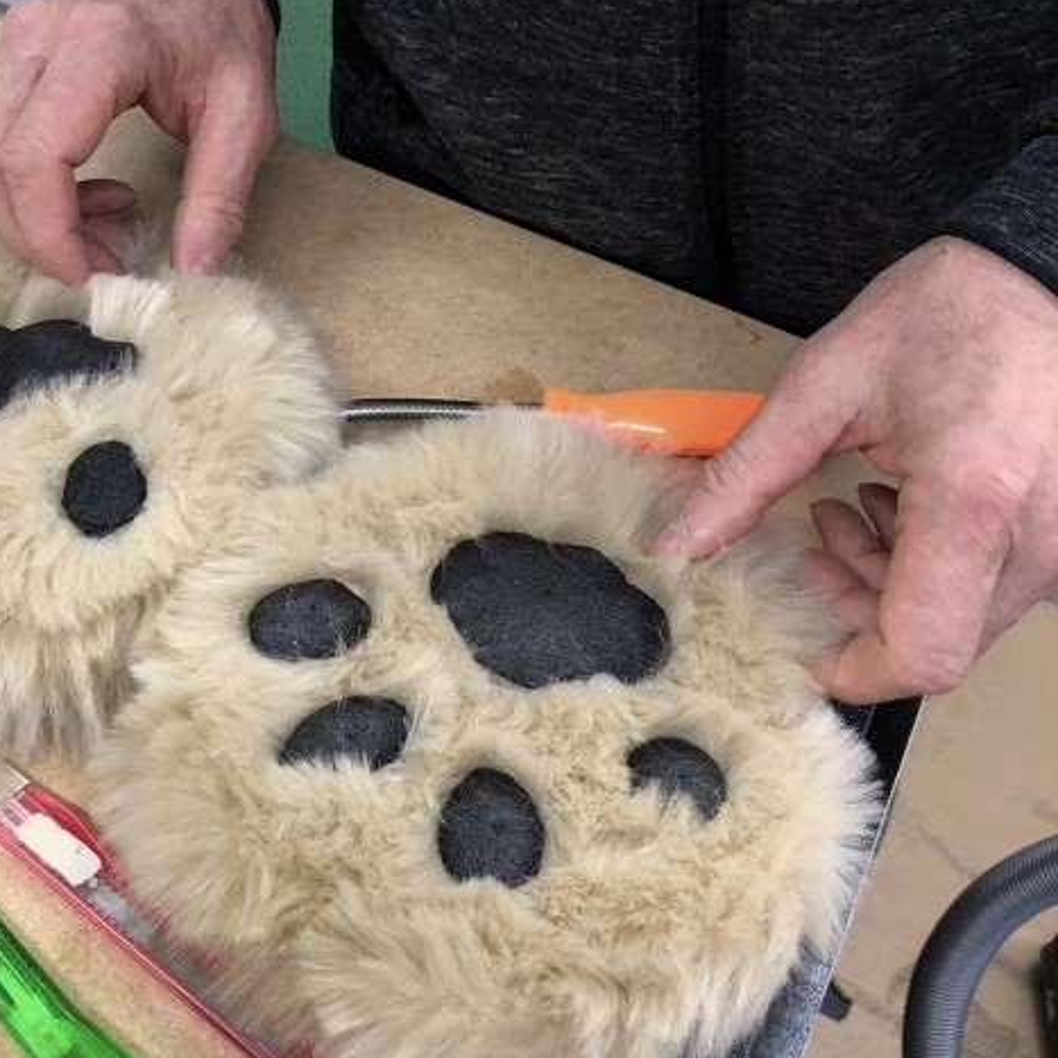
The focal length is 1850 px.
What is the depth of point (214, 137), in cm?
81.7
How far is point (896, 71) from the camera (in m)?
0.791
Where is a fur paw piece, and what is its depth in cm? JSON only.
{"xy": [490, 773], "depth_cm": 62.3}
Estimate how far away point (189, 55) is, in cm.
82.0
